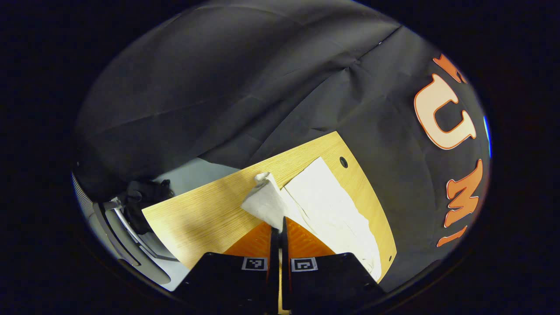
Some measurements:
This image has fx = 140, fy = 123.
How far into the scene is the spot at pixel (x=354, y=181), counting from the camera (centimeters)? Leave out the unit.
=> 52.4
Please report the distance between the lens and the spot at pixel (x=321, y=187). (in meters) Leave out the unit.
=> 0.389
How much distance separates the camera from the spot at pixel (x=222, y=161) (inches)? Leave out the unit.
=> 39.0
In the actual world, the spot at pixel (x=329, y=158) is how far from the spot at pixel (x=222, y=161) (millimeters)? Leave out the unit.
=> 785
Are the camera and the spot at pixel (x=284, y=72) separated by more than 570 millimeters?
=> no
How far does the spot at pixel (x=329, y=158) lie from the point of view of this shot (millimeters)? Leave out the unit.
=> 499
